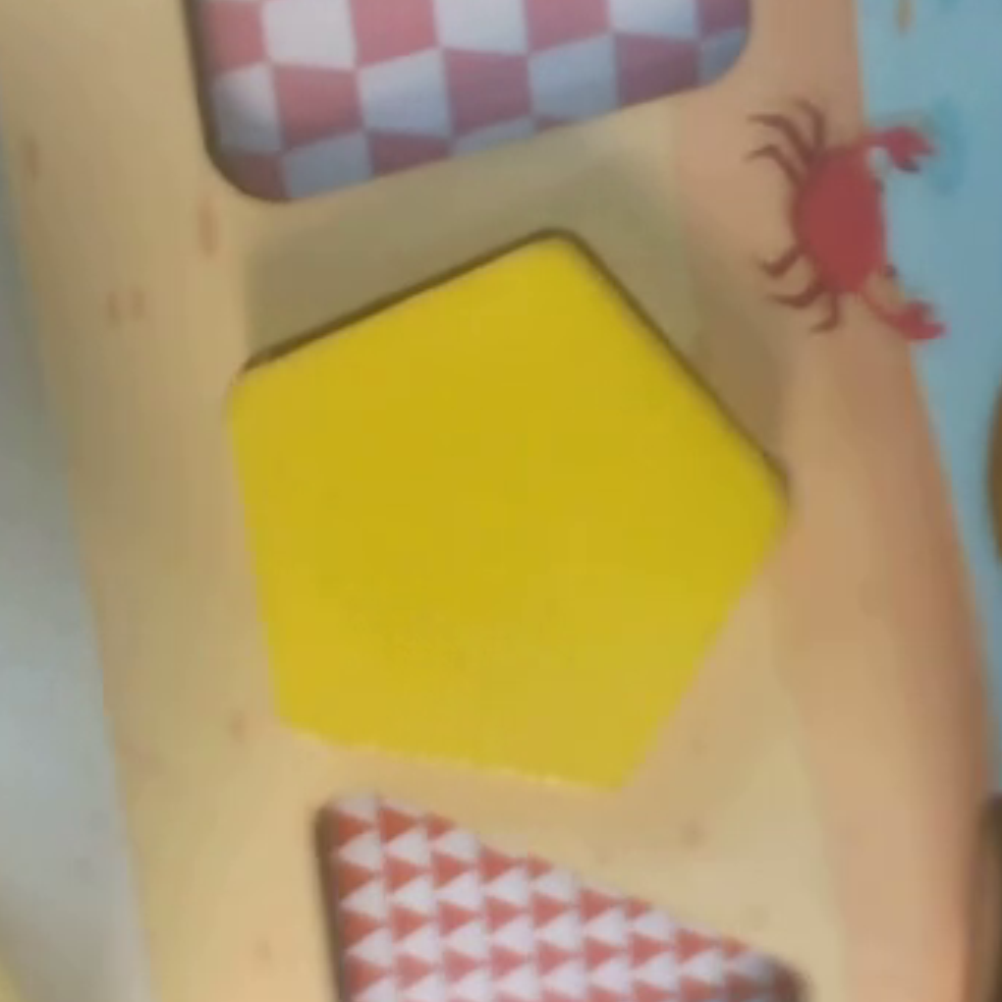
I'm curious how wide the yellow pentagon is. 34mm
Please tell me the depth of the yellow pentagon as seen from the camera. 114mm
